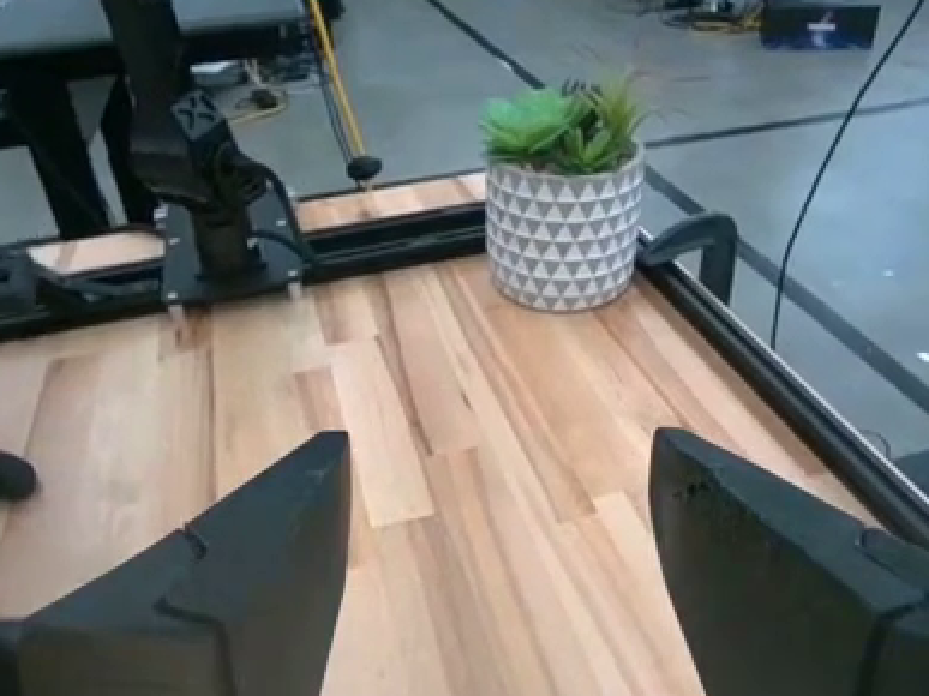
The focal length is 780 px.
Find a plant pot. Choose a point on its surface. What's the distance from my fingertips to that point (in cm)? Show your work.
Where the fingertips would meet: at (508, 462), depth ≈ 10.9 cm
Plant pot: at (565, 219), depth ≈ 61.7 cm
Forward = object depth - fingertip depth = 61.7 - 10.9 = 50.8 cm
Right of the fingertips ≈ 9.4 cm
Down from the fingertips ≈ -10.6 cm
Straight-line distance = √(forward² + right² + down²) = √(50.8² + 9.4² + (-10.6)²) = 52.7 cm
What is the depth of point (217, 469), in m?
0.537
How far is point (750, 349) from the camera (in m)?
0.584
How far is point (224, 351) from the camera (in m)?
0.655
